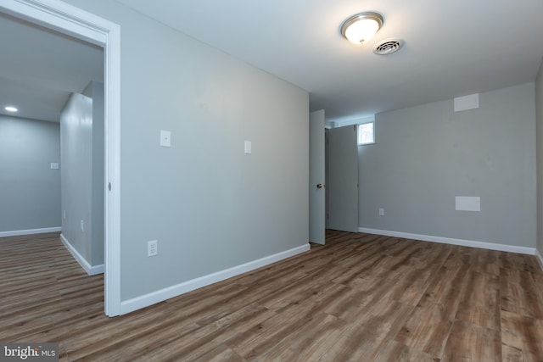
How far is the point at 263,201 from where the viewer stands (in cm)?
279

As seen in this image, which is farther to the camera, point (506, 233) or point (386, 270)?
point (506, 233)

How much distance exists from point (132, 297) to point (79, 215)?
1.89 m

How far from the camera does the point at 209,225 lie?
7.45ft

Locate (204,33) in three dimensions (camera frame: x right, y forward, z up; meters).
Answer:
(-0.58, 2.10, 1.28)

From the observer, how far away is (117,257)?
1.71m

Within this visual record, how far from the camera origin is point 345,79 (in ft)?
9.95

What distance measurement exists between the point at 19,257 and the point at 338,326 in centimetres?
399

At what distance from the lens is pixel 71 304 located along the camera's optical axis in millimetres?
1883

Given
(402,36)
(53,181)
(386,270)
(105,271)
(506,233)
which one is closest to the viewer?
(105,271)

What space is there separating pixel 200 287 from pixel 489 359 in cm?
200

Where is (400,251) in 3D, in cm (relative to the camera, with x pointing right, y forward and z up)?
(181, 339, -99)

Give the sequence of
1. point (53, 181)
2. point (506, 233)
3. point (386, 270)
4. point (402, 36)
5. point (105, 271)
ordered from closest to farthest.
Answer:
1. point (105, 271)
2. point (402, 36)
3. point (386, 270)
4. point (506, 233)
5. point (53, 181)

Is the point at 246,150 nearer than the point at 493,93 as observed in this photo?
Yes

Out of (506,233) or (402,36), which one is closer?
(402,36)

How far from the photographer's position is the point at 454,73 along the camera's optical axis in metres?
2.86

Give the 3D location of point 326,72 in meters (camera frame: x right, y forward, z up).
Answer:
(0.64, 2.83, 1.28)

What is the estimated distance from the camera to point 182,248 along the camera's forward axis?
208 centimetres

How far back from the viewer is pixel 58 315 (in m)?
1.71

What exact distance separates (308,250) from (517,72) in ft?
11.0

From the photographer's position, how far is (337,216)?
5004 mm

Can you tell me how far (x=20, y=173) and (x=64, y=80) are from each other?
3.11 metres

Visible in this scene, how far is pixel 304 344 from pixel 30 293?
235cm
